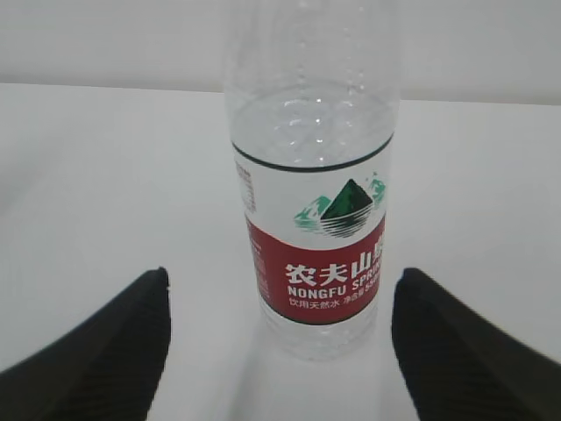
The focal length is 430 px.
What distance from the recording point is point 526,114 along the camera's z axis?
39.4 centimetres

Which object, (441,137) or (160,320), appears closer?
(160,320)

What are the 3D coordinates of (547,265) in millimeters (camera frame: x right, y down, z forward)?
(160, 43, 261)

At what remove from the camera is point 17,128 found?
44.5 centimetres

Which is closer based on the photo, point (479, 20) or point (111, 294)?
point (111, 294)

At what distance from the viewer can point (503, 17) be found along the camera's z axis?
378mm

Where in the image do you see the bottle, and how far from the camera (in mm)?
(311, 189), 153 mm

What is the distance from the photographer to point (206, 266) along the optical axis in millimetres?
282

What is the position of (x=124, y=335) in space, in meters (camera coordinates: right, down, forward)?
(-0.032, 0.028, 0.087)

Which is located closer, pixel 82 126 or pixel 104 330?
pixel 104 330

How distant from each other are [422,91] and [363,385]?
31.6cm

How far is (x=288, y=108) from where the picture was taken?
14.3 cm

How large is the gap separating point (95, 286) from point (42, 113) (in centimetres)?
27.9

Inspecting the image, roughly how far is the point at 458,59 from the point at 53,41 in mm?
436

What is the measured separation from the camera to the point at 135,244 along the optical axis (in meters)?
0.303

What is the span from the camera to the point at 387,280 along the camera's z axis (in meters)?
0.262

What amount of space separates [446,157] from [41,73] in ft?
1.557

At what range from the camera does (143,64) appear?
487 mm
